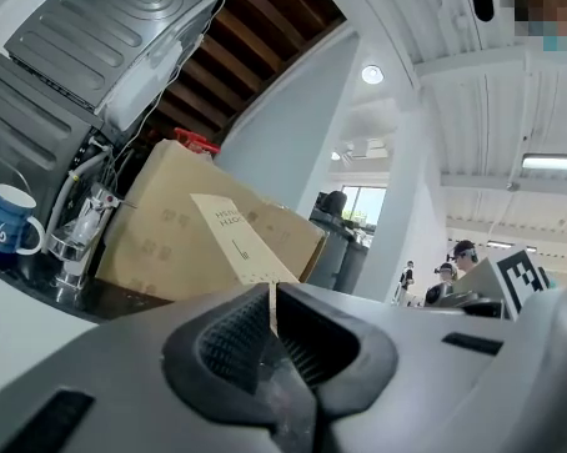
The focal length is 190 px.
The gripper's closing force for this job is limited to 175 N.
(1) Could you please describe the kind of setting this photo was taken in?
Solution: It is a bright indoor space with a high white ceiling, overhead lights and a few people in the background.
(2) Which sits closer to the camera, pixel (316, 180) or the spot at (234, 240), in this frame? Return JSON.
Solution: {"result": "spot at (234, 240)"}
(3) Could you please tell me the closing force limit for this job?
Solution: The closing force is limited to 175 N for this job.
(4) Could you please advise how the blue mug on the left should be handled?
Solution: Please grip it gently by its handle or body and keep it upright, in case there is something in it.
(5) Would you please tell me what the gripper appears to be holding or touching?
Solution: A flat, cream-coloured piece with printed text
